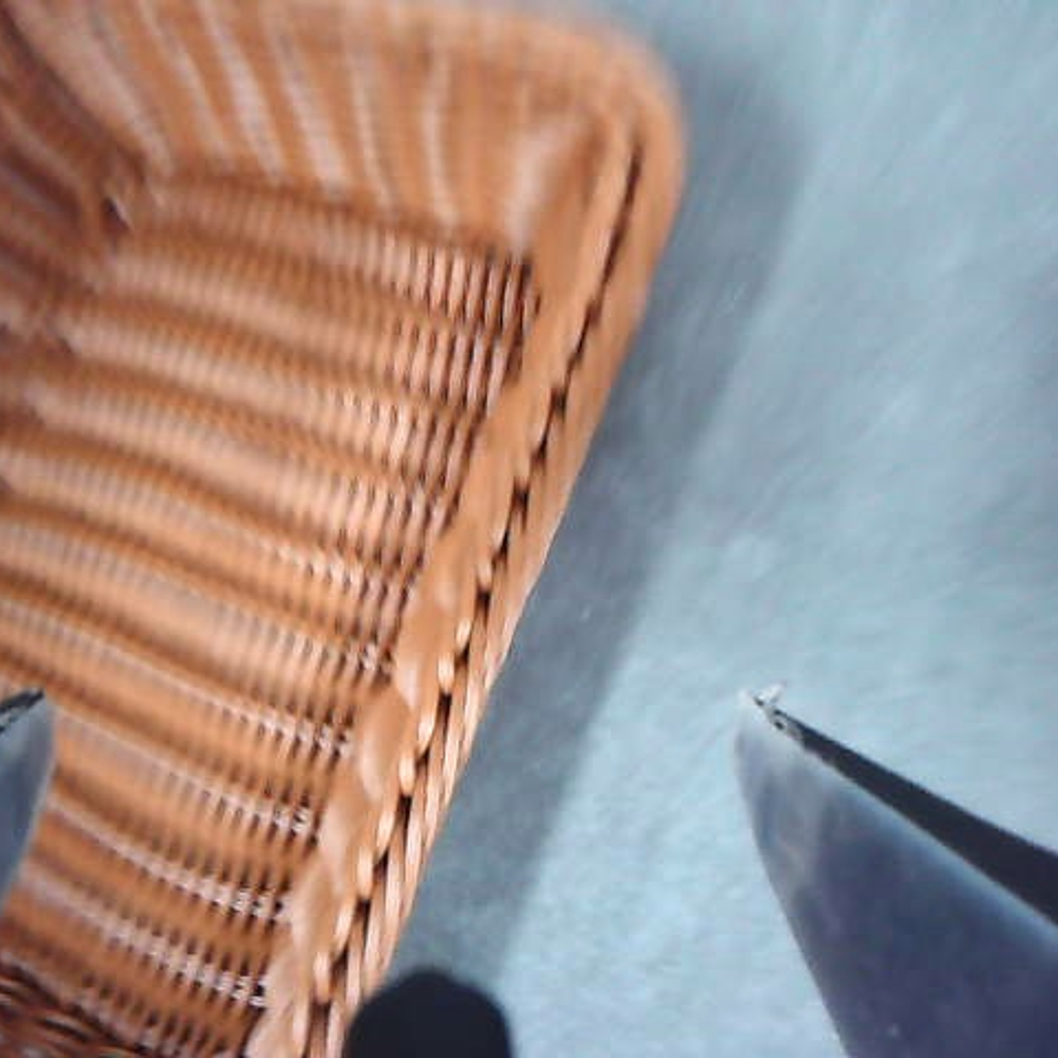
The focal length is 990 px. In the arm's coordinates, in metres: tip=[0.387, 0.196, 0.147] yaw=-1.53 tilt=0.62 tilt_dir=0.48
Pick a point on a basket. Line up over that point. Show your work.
Basket: at (206, 353)
Where the gripper would land: (550, 717)
Offset right in the image ≈ -0.094 m
Offset up in the image ≈ 0.099 m
Image right, in the arm's axes = (cos(yaw), sin(yaw)) = (cos(-1.53), sin(-1.53)) = (0.041, -0.999)
Image up, in the arm's axes = (-sin(yaw), cos(yaw)) = (0.999, 0.041)
Move = offset right × image right + offset up × image up = -0.094 × (0.041, -0.999) + 0.099 × (0.999, 0.041) = (0.095, 0.098) m
Target = tip + move = (0.387, 0.196) + (0.095, 0.098) = (0.482, 0.294) m
Distance to move = √(0.095² + 0.098²) = 0.136 m
Lined up before moving (within 0.02 m)? 0.136 ≥ 0.02, so no
